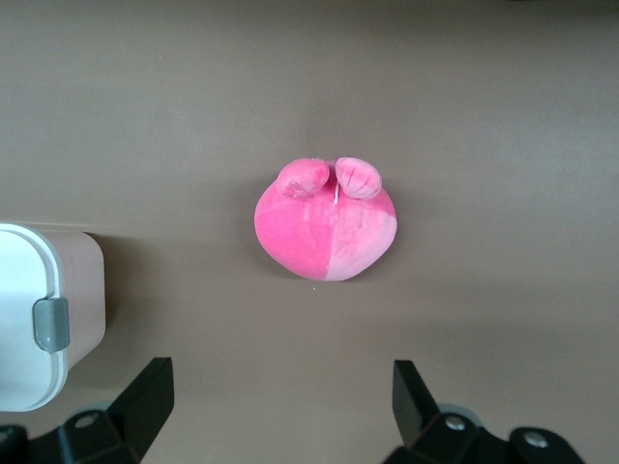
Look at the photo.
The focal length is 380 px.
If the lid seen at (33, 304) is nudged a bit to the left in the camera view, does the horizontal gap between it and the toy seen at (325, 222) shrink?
no

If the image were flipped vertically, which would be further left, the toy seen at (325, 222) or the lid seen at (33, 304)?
the lid

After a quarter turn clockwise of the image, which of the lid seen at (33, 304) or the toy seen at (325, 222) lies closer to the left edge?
the lid

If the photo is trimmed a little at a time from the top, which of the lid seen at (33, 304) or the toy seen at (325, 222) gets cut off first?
the toy

